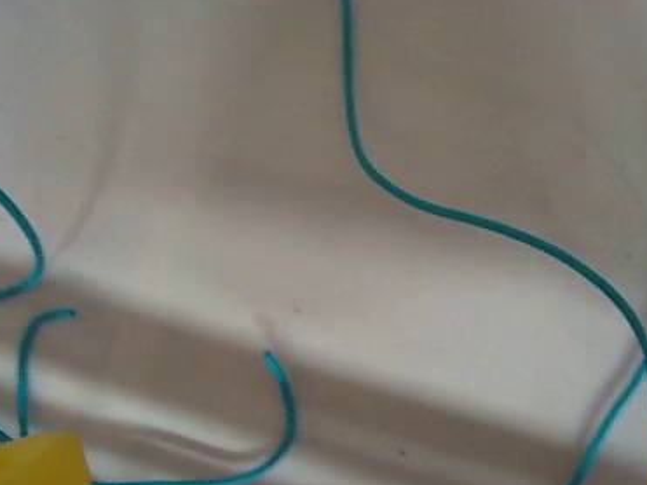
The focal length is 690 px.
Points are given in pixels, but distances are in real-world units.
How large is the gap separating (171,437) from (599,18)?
127mm

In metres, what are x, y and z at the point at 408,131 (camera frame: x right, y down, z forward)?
(0.018, -0.023, 0.145)

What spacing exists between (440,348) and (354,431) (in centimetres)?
2.5

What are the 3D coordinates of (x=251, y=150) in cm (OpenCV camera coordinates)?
(-1.5, -2.0, 14.9)

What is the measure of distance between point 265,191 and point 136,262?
0.032 meters

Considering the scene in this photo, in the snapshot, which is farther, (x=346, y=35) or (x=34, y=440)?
(x=346, y=35)

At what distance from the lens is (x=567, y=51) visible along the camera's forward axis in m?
0.141

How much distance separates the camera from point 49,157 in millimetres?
155

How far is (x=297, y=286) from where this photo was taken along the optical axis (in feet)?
0.483

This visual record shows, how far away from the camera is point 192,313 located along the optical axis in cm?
15.0

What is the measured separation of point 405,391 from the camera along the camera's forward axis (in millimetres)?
144

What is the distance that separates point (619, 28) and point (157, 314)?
0.115m

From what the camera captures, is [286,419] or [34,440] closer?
[34,440]

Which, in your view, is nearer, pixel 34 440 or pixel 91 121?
pixel 34 440

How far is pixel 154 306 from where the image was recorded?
0.151m

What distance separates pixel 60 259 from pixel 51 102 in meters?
0.035

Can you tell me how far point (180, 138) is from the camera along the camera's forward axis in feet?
0.496

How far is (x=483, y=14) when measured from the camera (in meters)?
0.143

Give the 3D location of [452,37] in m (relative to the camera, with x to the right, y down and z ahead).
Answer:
(0.027, -0.044, 0.144)

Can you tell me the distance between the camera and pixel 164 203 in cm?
15.1

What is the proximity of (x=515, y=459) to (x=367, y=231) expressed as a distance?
2.20 inches
